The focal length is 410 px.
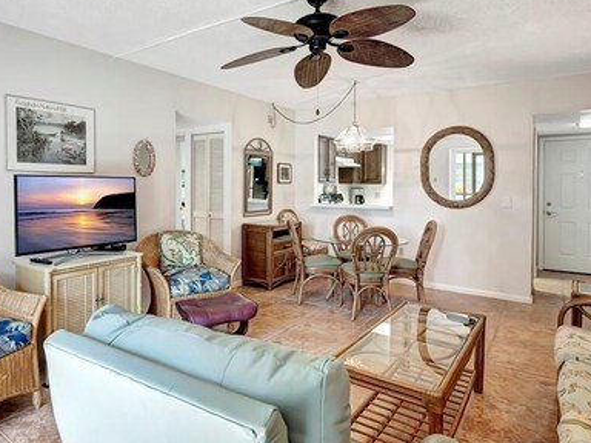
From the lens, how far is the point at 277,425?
0.83m

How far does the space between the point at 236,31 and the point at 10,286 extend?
257 cm

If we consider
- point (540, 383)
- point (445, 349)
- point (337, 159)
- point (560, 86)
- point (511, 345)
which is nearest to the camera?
point (445, 349)

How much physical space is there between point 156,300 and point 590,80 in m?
4.83

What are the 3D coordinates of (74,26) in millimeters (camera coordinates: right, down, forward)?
(-1678, -1475, 2799)

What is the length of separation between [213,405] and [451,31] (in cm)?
322

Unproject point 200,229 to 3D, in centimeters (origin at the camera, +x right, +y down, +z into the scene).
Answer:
(-133, 10, 556)

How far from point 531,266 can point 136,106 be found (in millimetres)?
4616

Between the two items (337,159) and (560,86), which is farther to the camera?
(337,159)

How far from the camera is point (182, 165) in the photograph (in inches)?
225

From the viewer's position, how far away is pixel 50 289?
2.54 m

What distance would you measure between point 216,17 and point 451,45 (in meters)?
2.00

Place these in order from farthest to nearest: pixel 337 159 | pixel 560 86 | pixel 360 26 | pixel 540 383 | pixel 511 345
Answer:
pixel 337 159 → pixel 560 86 → pixel 511 345 → pixel 540 383 → pixel 360 26

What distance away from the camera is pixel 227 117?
4.94 meters

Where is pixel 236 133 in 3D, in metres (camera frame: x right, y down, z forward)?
(-0.78, -1.15, 5.10)

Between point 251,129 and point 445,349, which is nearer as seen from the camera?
point 445,349

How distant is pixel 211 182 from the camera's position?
5.35 m

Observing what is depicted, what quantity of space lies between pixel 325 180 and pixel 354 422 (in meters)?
4.43

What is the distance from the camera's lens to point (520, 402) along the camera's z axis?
9.12ft

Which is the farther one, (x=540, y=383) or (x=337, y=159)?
(x=337, y=159)

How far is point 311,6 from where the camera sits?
2.58 metres

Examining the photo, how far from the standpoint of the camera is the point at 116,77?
139 inches

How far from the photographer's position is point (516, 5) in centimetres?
271
